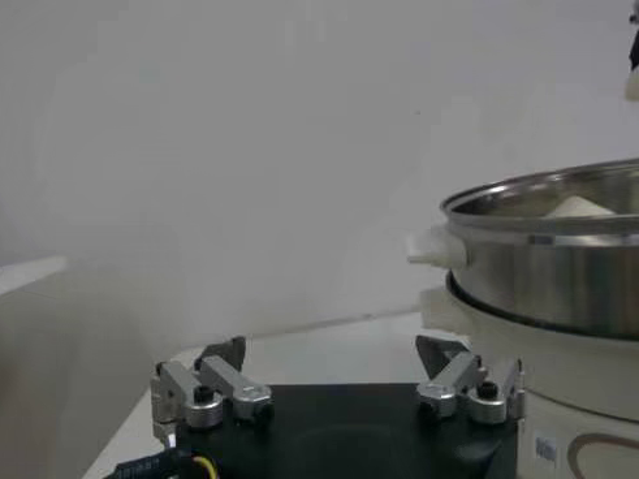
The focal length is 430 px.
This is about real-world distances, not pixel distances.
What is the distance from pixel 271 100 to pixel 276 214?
18.0cm

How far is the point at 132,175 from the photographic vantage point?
0.697m

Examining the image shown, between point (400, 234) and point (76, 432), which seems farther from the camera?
point (76, 432)

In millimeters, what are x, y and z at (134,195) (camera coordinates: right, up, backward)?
(-308, 72, -703)

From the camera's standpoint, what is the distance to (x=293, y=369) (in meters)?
0.601

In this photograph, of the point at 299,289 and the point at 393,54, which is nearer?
the point at 393,54

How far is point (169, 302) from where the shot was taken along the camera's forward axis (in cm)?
73.5

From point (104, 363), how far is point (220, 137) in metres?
0.454

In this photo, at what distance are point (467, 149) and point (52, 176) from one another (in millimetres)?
682

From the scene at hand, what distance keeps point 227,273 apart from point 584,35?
675mm

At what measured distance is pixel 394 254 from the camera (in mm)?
722

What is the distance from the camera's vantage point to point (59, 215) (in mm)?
708

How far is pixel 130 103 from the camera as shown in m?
0.677

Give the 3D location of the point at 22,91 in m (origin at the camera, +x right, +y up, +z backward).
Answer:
(-0.479, 0.238, -0.674)

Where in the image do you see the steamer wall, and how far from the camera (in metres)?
(592, 275), 0.246 metres

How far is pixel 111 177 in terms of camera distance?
69.8 centimetres

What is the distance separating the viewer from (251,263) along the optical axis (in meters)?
0.724

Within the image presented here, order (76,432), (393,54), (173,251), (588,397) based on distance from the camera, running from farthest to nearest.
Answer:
(76,432) > (173,251) > (393,54) > (588,397)
